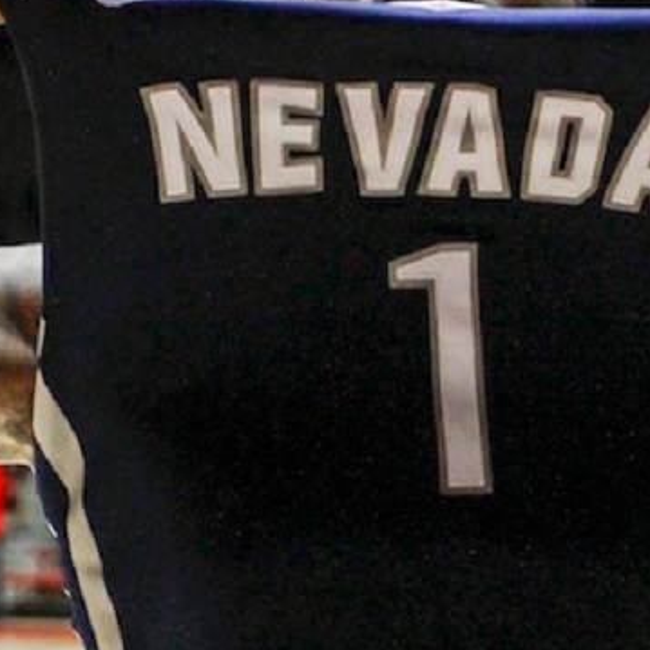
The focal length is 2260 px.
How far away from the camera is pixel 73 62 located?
1230mm

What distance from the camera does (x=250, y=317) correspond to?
125 centimetres

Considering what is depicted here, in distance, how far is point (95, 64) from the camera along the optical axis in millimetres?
1225

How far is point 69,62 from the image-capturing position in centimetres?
123

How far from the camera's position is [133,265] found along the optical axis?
4.10 feet

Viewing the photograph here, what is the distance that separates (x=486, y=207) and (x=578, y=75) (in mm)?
89

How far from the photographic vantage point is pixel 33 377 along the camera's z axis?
1423mm

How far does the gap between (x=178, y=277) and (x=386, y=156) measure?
0.13 m

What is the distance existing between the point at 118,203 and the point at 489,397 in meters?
0.23

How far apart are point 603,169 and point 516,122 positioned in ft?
0.18

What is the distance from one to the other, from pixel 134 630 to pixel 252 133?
299mm

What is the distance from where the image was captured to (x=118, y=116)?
48.5 inches

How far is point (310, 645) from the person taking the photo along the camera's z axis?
4.05 feet

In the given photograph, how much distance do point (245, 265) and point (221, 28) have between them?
0.13 metres

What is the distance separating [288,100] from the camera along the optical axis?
1202mm

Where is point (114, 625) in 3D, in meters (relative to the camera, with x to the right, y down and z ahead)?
(-0.12, 0.17, 1.32)

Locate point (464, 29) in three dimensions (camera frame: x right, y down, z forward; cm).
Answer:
(7, -16, 119)

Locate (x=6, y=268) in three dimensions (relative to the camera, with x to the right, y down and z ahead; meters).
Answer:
(-0.20, -0.04, 1.45)
